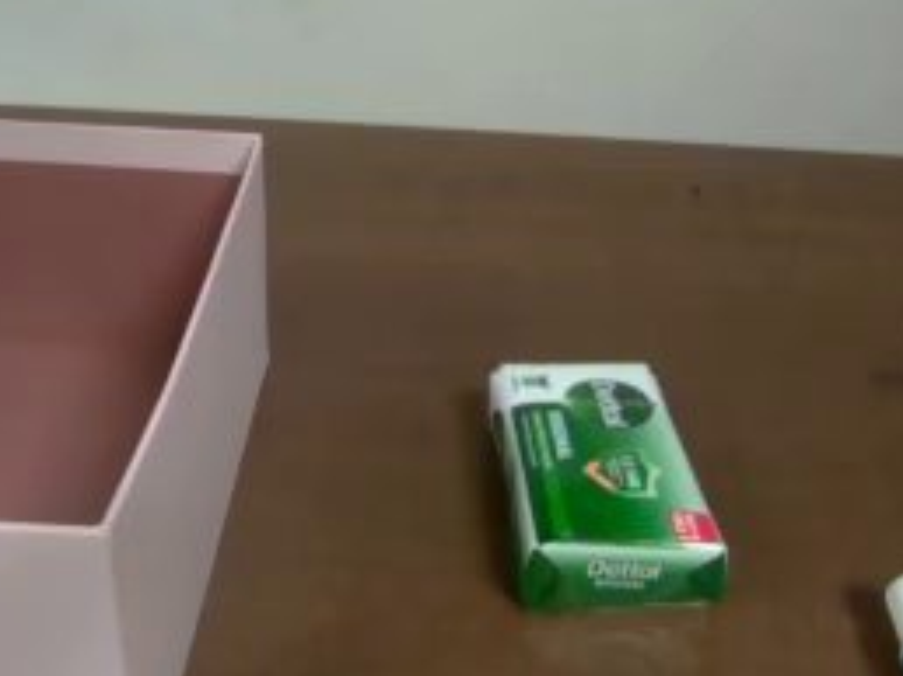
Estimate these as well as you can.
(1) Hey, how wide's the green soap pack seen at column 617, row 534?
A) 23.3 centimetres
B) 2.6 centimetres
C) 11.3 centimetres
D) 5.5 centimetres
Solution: D
